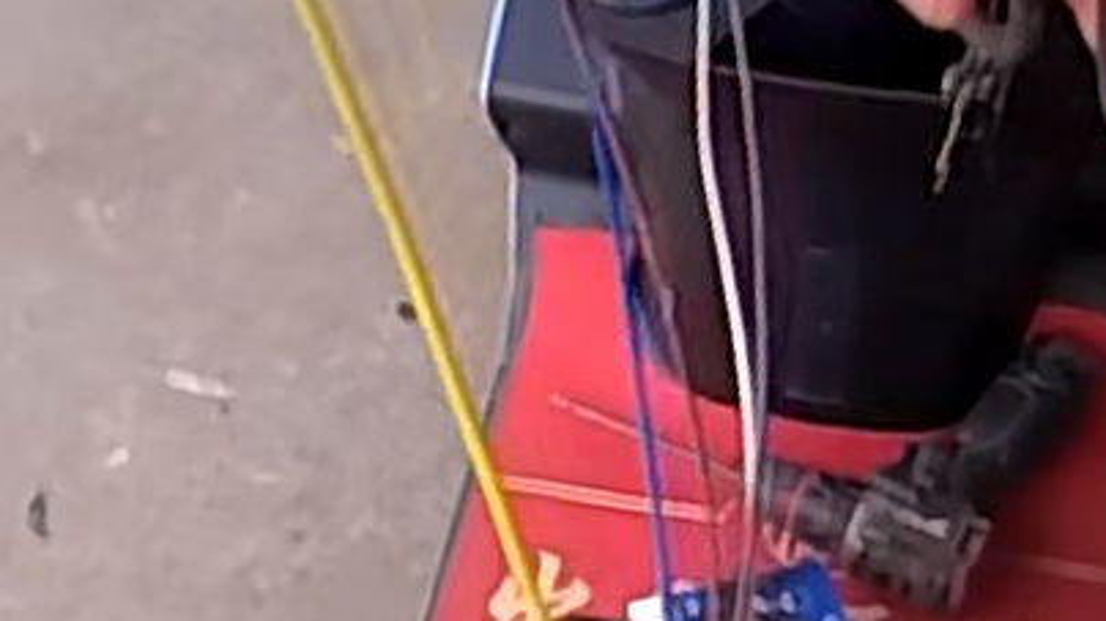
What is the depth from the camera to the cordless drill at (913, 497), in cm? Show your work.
Opposite edges: (1066, 338), (896, 598)
Real size across the line of sight ≈ 19.0 cm
Size in the image = √((1066 − 896)² + (598 − 338)²) = 311 px
Focal length ≈ 1960 px
Depth = focal length × real size / size in the image = 1960 × 19.0 / 311 = 119.7 cm
